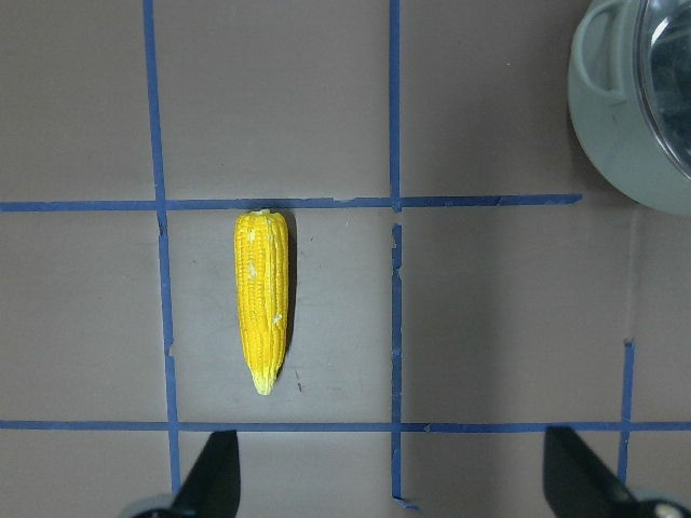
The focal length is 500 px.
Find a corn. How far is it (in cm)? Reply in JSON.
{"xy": [262, 229], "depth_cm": 46.2}
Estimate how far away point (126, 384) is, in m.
0.533
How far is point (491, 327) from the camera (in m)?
0.513
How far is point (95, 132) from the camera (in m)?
0.499
